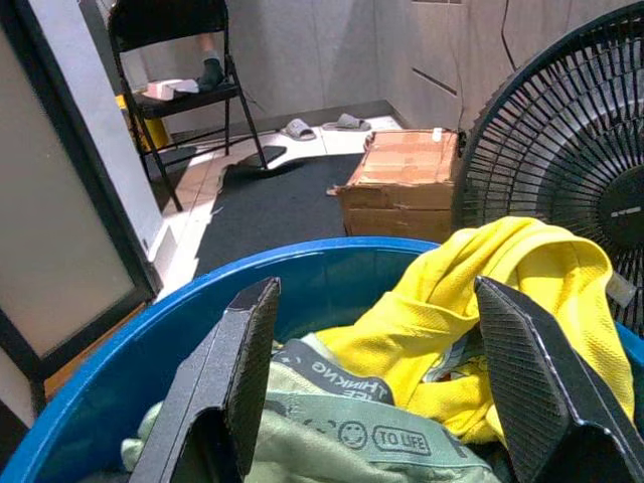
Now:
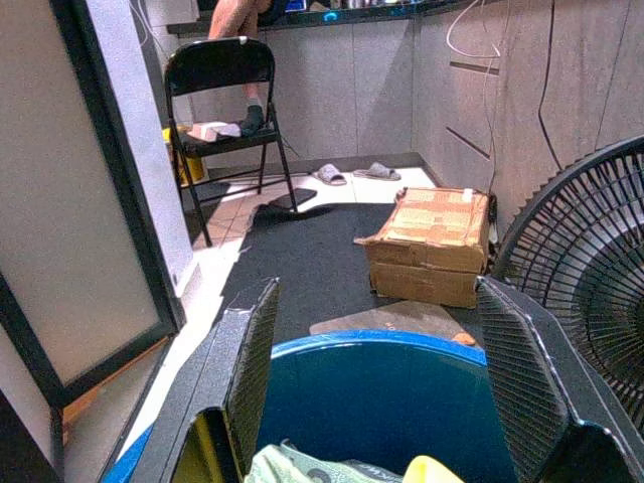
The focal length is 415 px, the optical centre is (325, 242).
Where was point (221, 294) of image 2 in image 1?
[196, 256]
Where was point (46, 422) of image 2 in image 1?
[27, 394]
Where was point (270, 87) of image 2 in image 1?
[225, 37]
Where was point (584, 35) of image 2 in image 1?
out of view
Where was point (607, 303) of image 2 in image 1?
[571, 207]
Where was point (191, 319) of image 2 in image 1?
[167, 283]
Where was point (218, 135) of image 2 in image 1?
[175, 92]
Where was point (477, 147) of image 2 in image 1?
[444, 85]
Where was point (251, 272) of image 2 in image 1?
[225, 232]
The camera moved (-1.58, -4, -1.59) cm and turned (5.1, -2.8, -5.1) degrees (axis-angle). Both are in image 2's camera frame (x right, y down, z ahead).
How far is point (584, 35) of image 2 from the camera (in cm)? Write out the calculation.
Match in image 1: out of view, so can't triangulate
Depth by eye ≈ 79.5 cm
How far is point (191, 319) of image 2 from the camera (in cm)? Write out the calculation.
Match in image 1: (167, 283)
Lens distortion: small
Without the rotation = (167, 283) rotated by (-5.1, 2.8, 5.1) degrees = (184, 306)
Parallax in y = 306 - 319 = -13 px
Pixels from centre = 306 - 242 = 64 px
Depth = (focal length · move down - pixels from centre · move ahead) / parallax = (415 · (-4) - 64 · (-1.59)) / (-13) = (-1660 - (-101.76)) / (-13) = -1558.24 / (-13) = 119.9 cm
